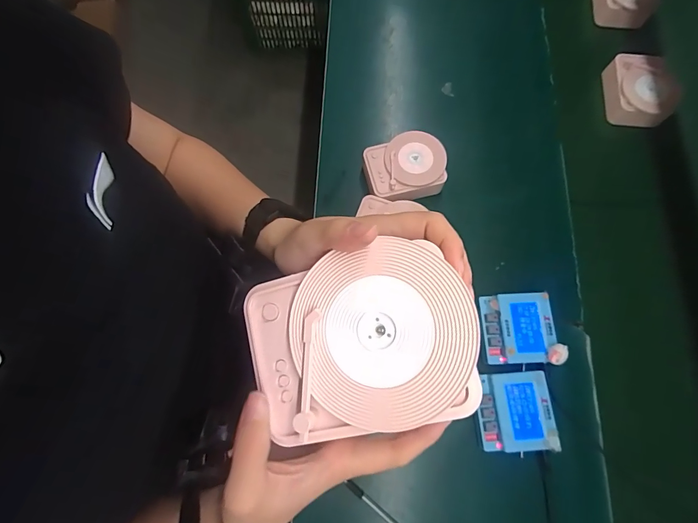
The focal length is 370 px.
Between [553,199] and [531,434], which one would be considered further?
[553,199]

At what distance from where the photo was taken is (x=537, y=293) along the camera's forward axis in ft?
1.86

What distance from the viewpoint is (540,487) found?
0.53 m

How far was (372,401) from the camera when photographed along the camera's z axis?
0.654ft

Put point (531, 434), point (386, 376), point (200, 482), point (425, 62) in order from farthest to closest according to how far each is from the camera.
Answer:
1. point (425, 62)
2. point (531, 434)
3. point (200, 482)
4. point (386, 376)

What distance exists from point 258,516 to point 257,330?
0.10 m

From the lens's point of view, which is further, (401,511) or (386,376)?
(401,511)

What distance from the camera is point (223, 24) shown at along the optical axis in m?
1.66

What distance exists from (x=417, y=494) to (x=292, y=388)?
0.43 m

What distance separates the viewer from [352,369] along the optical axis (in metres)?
0.20

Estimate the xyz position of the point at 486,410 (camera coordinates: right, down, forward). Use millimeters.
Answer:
(196, 212, 535)

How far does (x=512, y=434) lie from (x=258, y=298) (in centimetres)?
45.6

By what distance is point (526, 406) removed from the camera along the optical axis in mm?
528

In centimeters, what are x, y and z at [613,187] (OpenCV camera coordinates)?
(51.4, -14.4, 73.3)

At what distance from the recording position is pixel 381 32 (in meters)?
0.78

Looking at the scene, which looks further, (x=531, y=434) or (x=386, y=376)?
(x=531, y=434)

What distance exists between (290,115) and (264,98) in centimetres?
15.3

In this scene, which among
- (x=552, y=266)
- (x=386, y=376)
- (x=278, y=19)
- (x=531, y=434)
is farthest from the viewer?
(x=278, y=19)

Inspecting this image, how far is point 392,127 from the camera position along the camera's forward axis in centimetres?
70.3

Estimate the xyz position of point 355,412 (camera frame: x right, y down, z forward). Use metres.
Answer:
(0.003, 0.081, 0.201)

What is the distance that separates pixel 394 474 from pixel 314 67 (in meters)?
1.56

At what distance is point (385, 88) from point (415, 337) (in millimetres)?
638

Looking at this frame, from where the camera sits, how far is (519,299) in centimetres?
56.9
